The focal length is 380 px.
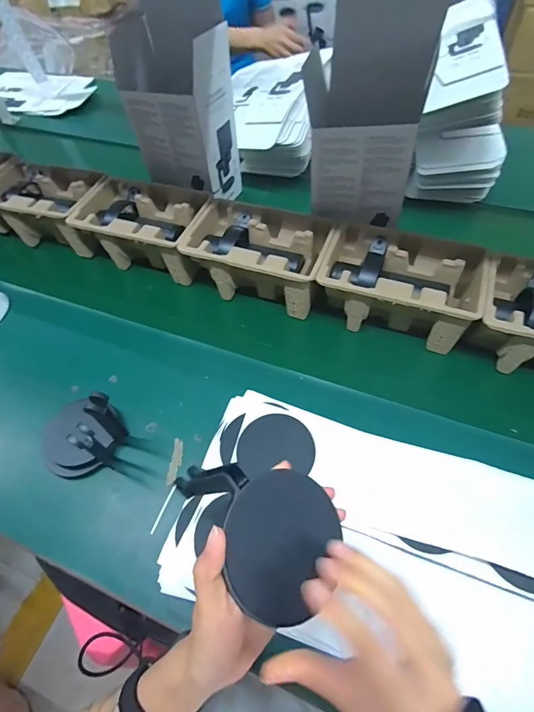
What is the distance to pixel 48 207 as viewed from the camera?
696 mm

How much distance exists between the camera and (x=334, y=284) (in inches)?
21.36

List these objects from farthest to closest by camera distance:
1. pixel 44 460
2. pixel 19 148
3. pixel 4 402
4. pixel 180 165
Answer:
pixel 19 148 → pixel 180 165 → pixel 4 402 → pixel 44 460

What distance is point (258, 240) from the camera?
0.635 meters

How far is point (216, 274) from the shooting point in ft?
2.077

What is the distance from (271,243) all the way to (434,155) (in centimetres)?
40.5

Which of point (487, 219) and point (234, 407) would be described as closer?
point (234, 407)

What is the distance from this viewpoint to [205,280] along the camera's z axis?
0.703 m

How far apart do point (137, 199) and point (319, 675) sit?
0.714 metres

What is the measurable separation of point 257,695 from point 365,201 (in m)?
0.677

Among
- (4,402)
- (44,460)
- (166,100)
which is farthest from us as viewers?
(166,100)

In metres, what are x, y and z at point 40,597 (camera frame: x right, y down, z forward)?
(-0.642, 0.682, 1.073)

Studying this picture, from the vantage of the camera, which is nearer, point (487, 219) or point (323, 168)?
point (323, 168)

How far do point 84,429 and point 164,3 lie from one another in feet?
2.224

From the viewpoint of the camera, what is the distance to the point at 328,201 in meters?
0.651

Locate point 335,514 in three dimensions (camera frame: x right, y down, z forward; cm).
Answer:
(5.4, 12.5, 30.1)

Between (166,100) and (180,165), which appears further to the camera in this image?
(180,165)

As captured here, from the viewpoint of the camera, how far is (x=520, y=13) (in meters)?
1.288

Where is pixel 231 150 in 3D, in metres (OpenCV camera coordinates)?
(-0.073, -0.423, 0.782)

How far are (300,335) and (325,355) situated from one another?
0.058m

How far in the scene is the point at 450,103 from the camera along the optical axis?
676 millimetres

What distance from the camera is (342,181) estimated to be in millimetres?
614
